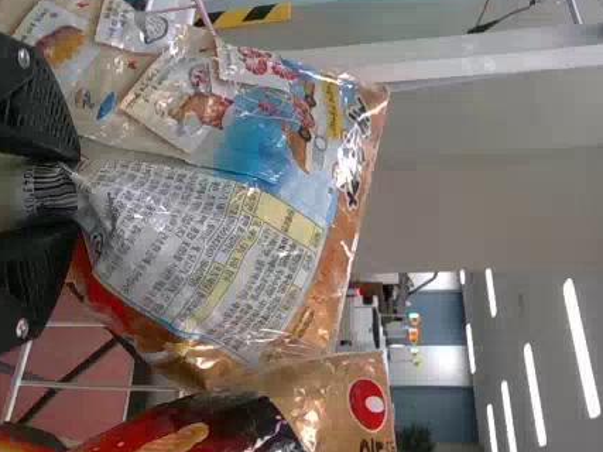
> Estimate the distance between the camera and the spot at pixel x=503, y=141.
1.45 m
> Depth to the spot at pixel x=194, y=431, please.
0.15 m
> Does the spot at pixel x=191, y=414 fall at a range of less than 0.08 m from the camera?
No
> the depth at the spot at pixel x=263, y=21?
1.83 m
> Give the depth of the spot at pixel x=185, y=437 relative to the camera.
0.15 m
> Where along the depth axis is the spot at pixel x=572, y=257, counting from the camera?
1.85 m
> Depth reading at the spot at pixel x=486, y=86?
1.52 m
